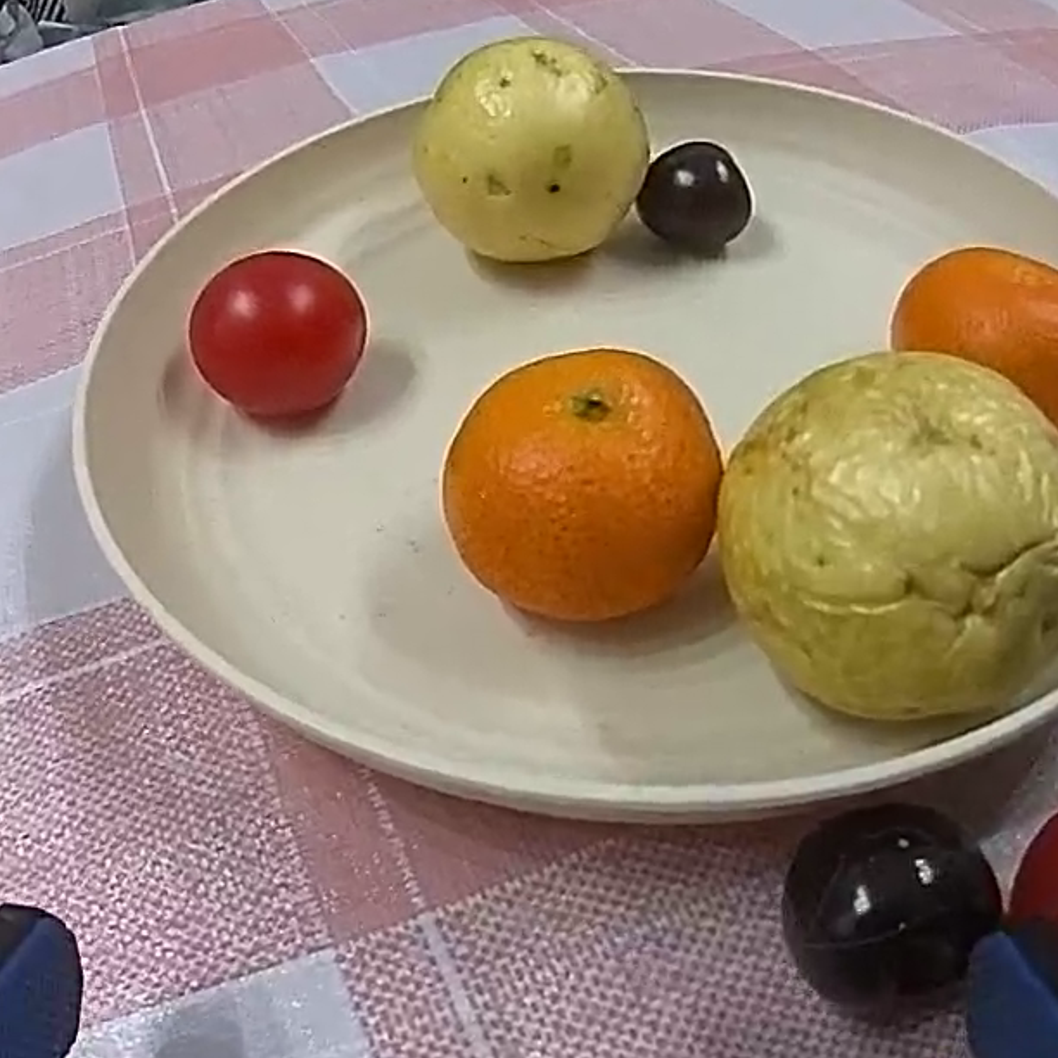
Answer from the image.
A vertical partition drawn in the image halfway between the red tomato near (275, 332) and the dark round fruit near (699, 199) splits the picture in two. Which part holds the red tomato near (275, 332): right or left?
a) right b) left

b

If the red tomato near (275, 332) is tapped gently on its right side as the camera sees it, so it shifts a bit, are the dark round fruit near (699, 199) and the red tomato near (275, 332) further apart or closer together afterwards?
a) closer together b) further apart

b

